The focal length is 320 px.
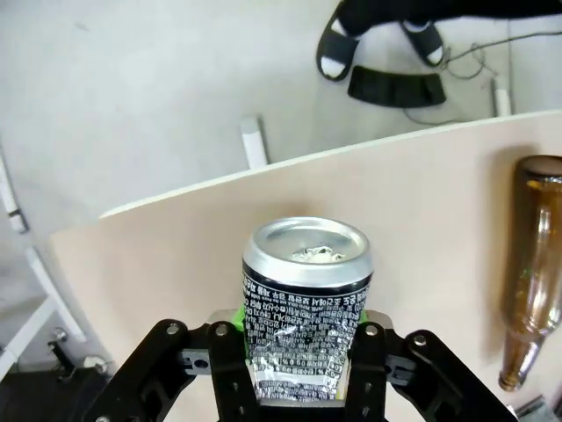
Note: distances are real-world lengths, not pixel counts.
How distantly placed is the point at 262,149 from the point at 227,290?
83.4 cm

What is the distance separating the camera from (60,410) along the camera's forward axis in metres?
1.00

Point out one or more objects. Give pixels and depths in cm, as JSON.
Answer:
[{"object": "dark can", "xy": [305, 298], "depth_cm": 10.0}]

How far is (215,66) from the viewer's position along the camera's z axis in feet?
2.95

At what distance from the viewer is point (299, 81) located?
922 mm

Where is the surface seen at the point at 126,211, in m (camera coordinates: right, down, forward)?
(-0.084, -0.002, 0.158)

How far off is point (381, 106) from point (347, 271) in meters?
0.97

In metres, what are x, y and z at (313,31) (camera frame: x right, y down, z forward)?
(0.097, -0.571, 0.871)

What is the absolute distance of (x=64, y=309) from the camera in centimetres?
113.0

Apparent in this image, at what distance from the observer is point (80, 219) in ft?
3.44

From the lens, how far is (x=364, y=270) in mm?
103

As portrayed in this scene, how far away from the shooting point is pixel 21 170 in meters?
0.97

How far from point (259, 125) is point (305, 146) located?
158mm

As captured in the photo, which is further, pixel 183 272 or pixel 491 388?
pixel 491 388

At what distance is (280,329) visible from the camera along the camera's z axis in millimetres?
105

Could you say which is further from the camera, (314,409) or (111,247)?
(111,247)

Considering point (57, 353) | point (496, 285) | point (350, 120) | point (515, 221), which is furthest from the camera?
point (57, 353)

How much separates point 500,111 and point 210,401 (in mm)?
1218
